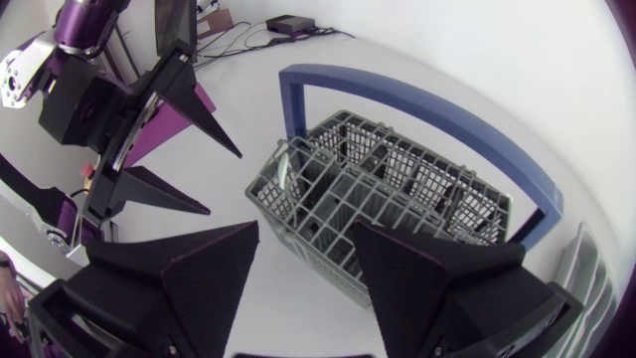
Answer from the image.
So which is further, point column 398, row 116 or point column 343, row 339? point column 398, row 116
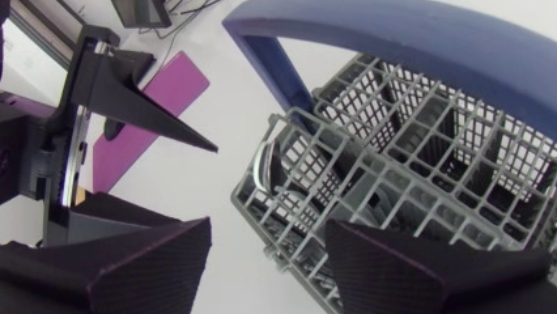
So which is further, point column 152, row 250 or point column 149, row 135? point column 149, row 135
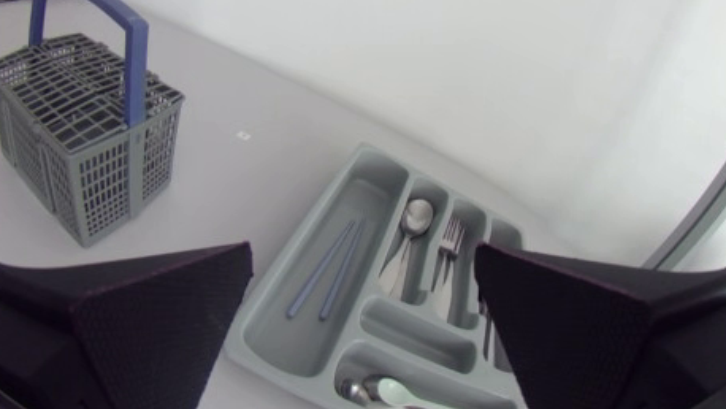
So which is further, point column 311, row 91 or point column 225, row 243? point column 311, row 91
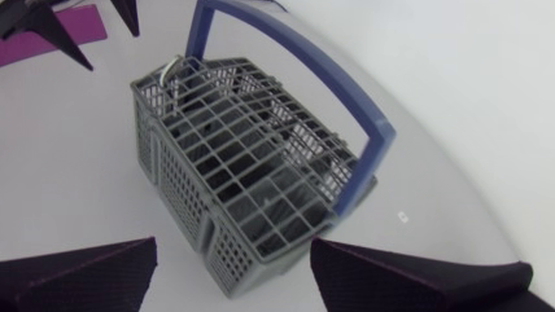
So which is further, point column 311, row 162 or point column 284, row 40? point column 311, row 162
